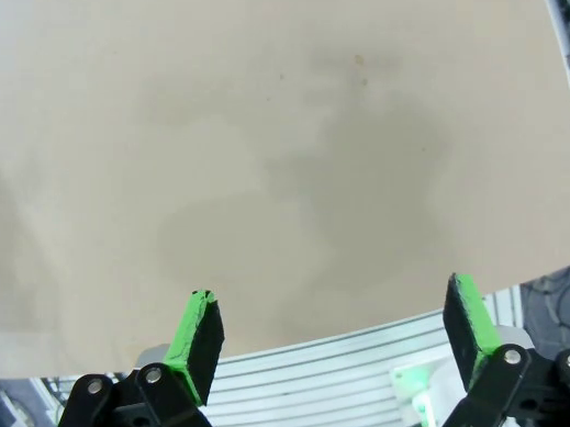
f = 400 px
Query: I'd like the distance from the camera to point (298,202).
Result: From the viewpoint of this photo, point (298,202) is 0.424 m away.
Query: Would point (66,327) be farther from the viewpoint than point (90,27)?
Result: yes
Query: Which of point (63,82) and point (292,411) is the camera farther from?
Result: Of point (63,82) and point (292,411), the one sitting further away is point (292,411).
